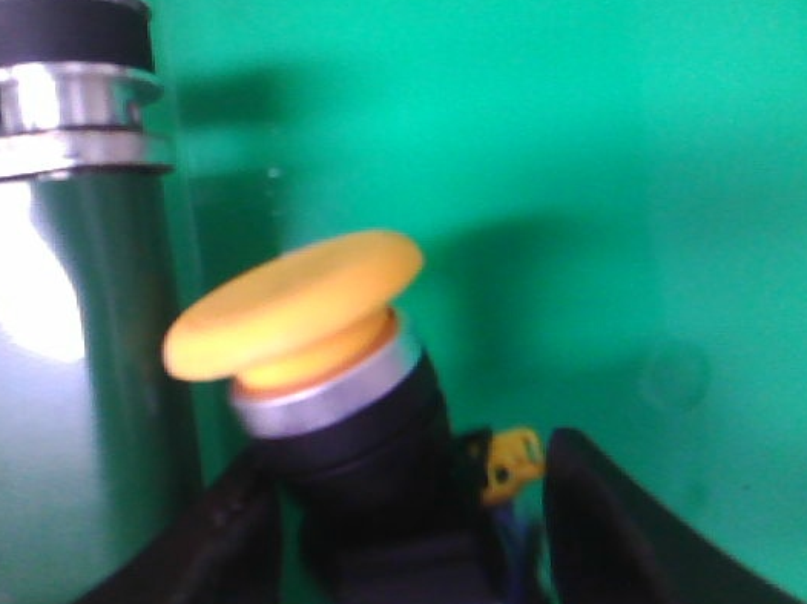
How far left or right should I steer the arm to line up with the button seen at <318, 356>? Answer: 1.4 cm left
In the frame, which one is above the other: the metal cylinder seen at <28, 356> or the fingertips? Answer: the metal cylinder seen at <28, 356>
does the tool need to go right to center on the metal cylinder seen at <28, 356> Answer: no
